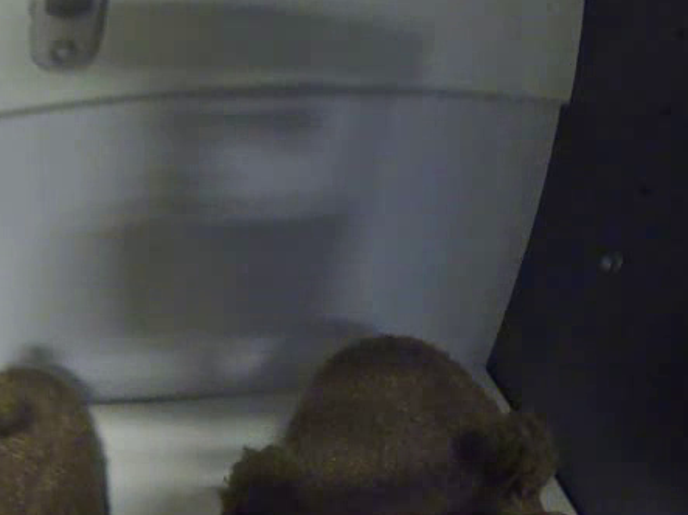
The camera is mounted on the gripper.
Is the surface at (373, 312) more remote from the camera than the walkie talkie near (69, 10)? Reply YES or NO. YES
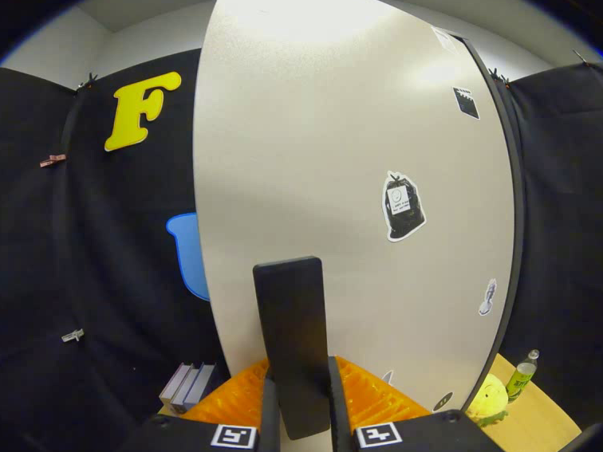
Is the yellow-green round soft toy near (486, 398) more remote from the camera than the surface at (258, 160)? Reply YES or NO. YES
